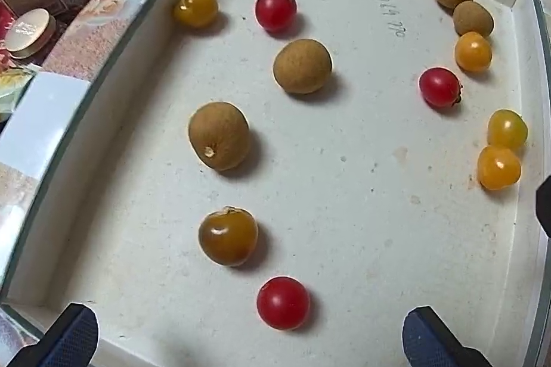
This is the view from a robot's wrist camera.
Operator: When the yellow tomato at <498, 167> is pulled away from the red cherry tomato at <282, 303>, which side of the yellow tomato at <498, 167> goes last, right or left?
Robot: Left
Operator: If the image were flipped top to bottom before planning, on which side, left or right, would the yellow tomato at <498, 167> appear?
Robot: Right
Operator: If the image were displayed upside down on a monitor, which of the yellow tomato at <498, 167> or the red cherry tomato at <282, 303> would a viewer see further up the screen?
Robot: The red cherry tomato
Operator: If fog creeps into the image from the top edge, which of the yellow tomato at <498, 167> or the red cherry tomato at <282, 303> is swallowed first?
Robot: The yellow tomato
